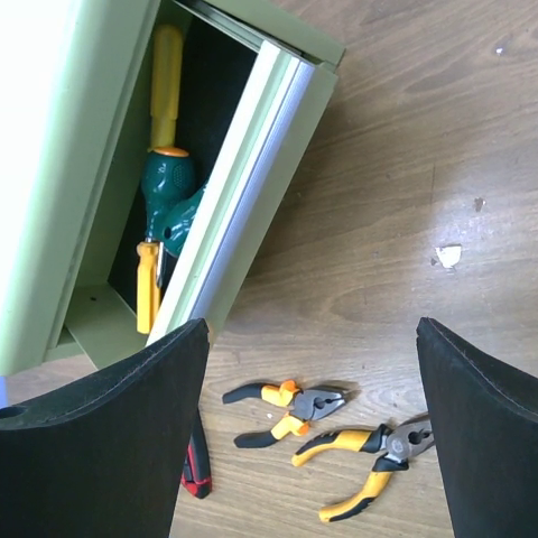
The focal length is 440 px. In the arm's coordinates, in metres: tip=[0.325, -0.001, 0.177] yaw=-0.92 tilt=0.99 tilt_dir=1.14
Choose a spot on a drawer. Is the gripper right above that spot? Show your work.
Drawer: at (257, 86)
Where the gripper would land: (469, 291)
Gap right in the image ≈ -0.047 m
Gap up in the image ≈ 0.099 m
Image right, in the arm's axes = (cos(yaw), sin(yaw)) = (cos(-0.92), sin(-0.92)) = (0.606, -0.796)
Image up, in the arm's axes = (-sin(yaw), cos(yaw)) = (0.796, 0.606)
Move = gap right * image right + gap up * image up = -0.047 * (0.606, -0.796) + 0.099 * (0.796, 0.606) = (0.050, 0.097) m
Goal = tip + move = (0.325, -0.001) + (0.050, 0.097) = (0.375, 0.096) m
Distance to move = sqrt(0.050^2 + 0.097^2) = 0.109 m
Lined up (within 0.02 m)? 0.109 >= 0.02, so no
